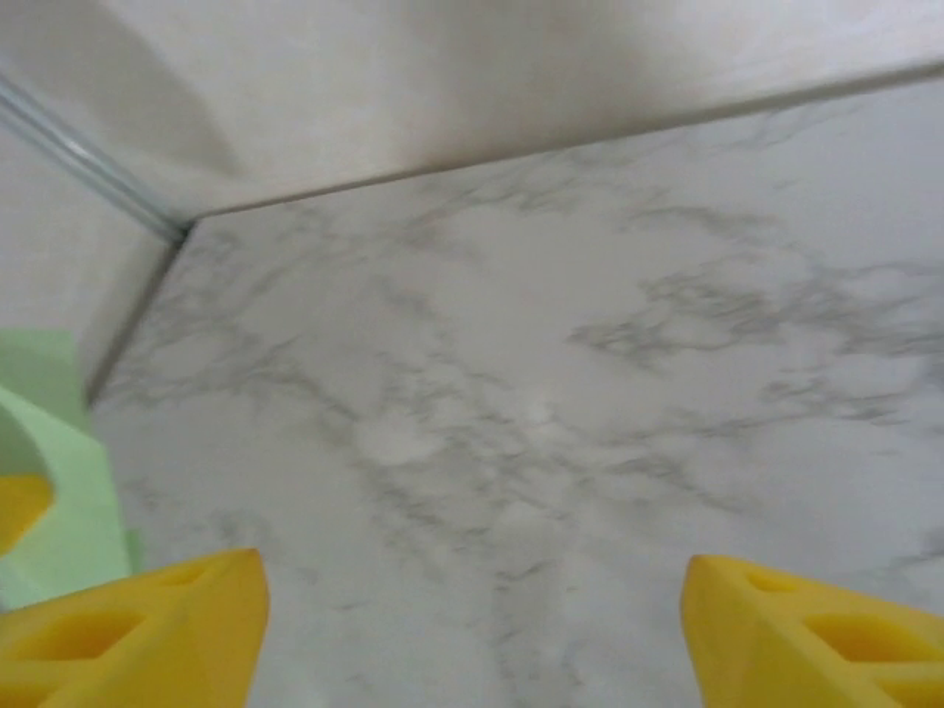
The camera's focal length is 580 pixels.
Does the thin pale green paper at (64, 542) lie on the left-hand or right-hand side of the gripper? Left
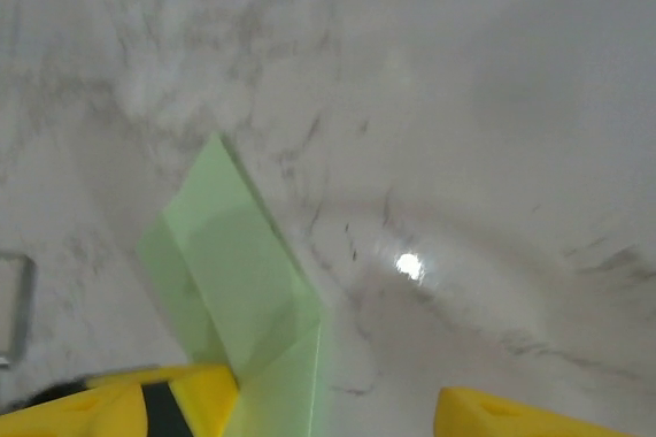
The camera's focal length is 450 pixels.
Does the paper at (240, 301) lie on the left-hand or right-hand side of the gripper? Left
